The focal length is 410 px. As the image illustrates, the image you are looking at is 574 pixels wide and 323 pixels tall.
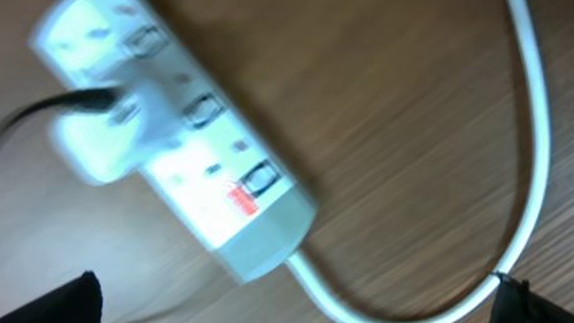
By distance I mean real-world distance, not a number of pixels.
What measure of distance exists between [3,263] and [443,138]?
335mm

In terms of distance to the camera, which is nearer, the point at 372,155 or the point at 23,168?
the point at 372,155

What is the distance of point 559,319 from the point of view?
0.07m

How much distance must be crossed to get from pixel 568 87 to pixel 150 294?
0.31 m

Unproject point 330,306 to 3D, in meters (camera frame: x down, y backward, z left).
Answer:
(0.095, -0.270, -0.029)

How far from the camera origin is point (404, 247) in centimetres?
26.5

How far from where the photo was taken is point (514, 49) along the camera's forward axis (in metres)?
0.23

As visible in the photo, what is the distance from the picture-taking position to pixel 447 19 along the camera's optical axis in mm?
237

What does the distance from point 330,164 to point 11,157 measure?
0.23m

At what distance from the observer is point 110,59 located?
247 millimetres

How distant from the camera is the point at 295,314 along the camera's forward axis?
28.5 cm

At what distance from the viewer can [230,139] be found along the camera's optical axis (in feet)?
0.82

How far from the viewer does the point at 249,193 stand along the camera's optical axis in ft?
0.82

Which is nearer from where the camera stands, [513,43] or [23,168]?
[513,43]

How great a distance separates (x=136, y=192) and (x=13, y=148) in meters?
0.10

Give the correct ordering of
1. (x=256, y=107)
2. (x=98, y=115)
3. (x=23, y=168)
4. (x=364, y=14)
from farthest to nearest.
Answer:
1. (x=23, y=168)
2. (x=256, y=107)
3. (x=364, y=14)
4. (x=98, y=115)

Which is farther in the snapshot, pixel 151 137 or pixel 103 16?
pixel 103 16

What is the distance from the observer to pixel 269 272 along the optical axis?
11.14 inches

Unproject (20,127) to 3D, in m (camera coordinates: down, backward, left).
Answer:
(-0.025, -0.294, 0.192)

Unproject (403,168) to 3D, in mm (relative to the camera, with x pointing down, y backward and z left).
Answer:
(4, -256, -74)

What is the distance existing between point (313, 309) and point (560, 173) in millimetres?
181

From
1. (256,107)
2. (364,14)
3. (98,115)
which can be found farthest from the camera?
(256,107)

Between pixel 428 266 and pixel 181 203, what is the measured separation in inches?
6.46
